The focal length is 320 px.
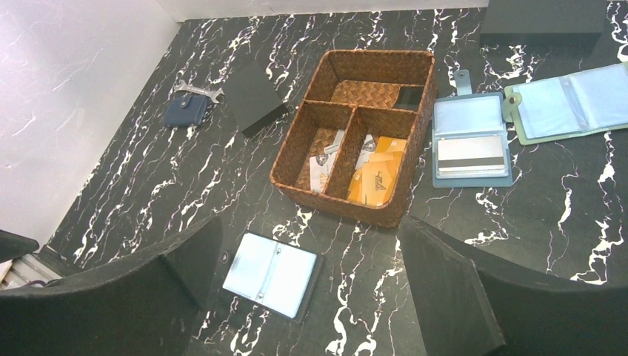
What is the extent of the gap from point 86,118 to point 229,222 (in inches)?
21.51

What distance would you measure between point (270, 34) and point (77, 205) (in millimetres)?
619

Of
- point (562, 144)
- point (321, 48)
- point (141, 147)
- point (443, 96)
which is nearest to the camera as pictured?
point (562, 144)

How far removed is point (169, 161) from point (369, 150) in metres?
0.444

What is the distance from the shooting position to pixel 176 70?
84.6 cm

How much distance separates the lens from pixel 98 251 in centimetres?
67.2

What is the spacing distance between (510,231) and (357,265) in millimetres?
208

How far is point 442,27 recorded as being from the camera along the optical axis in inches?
23.36

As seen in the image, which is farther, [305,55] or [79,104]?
[79,104]

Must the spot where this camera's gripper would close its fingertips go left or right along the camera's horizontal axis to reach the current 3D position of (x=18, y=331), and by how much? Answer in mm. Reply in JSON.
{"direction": "left", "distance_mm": 45}

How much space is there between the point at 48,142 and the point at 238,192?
529 millimetres

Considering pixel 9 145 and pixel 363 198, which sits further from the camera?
pixel 9 145

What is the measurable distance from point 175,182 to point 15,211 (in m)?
0.403

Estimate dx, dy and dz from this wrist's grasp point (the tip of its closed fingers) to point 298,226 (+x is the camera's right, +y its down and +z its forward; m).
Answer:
(-0.024, 0.055, 0.379)

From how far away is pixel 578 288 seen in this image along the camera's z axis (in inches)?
2.30

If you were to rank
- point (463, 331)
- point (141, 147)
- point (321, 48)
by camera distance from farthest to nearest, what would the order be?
point (141, 147) > point (321, 48) > point (463, 331)

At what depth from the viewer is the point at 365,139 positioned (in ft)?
1.783

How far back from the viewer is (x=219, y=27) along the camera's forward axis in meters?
0.857

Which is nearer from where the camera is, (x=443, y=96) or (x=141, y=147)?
(x=443, y=96)

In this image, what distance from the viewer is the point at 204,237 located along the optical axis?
0.413ft

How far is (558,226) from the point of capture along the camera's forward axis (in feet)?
1.307

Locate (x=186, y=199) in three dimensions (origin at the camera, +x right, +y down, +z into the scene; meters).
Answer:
(-0.256, 0.036, 0.642)

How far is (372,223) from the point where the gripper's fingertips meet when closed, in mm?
345

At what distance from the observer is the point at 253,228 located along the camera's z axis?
1.829ft

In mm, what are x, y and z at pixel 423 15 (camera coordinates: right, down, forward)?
(212, -322, 621)

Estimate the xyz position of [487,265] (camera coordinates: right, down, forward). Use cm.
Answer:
(4.6, 2.2, 8.4)

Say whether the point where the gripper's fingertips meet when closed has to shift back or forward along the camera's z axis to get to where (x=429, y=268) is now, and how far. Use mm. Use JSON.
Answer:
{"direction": "back", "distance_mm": 38}
